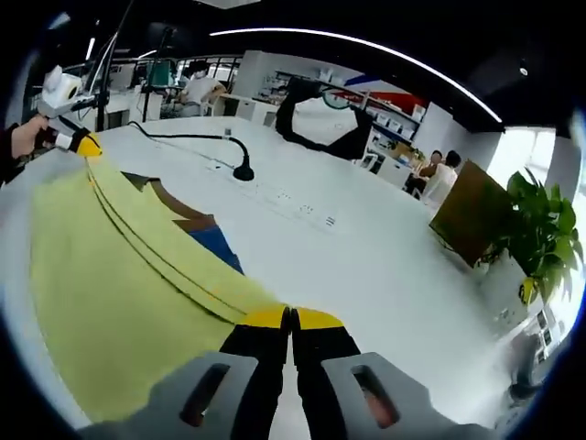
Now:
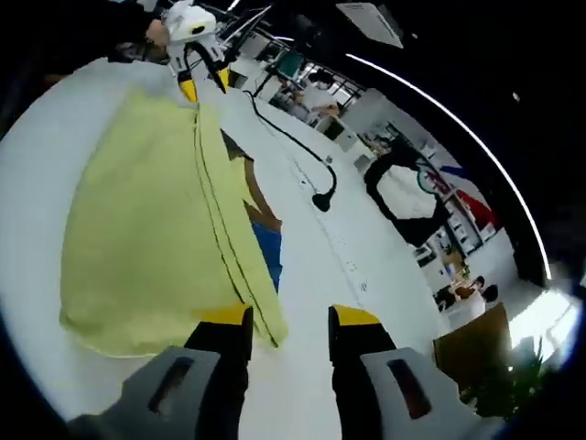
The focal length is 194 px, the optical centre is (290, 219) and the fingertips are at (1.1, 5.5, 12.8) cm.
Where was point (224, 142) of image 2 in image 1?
[129, 180]
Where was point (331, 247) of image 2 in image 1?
[276, 206]
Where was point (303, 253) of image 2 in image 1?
[251, 229]
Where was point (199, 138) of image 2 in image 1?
[100, 192]
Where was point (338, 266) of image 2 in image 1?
[292, 219]
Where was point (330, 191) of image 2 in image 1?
[245, 158]
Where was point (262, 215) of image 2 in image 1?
[192, 222]
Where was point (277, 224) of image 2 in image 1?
[210, 219]
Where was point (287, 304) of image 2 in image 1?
[262, 277]
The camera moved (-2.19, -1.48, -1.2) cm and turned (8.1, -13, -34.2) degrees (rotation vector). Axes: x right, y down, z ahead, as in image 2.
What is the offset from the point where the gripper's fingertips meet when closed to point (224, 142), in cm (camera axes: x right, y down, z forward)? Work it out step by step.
In image 1: (129, 180)
Lens distortion: too large to triangulate
Estimated depth ≈ 27.7 cm
Right of the camera ≈ -10.4 cm
Down from the camera ≈ -12.2 cm
Offset = (right, down, depth) - fingertips = (-10.4, -12.2, 27.7) - (1.1, 5.5, 12.8) = (-11.5, -17.7, 14.9) cm
Between the fingers? no
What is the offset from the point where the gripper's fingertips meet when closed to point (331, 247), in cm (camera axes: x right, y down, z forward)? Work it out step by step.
In image 1: (276, 206)
Lens distortion: too large to triangulate
Estimated depth ≈ 29.8 cm
Right of the camera ≈ 6.5 cm
Down from the camera ≈ 4.4 cm
Offset = (right, down, depth) - fingertips = (6.5, 4.4, 29.8) - (1.1, 5.5, 12.8) = (5.4, -1.1, 17.0) cm
Between the fingers? no
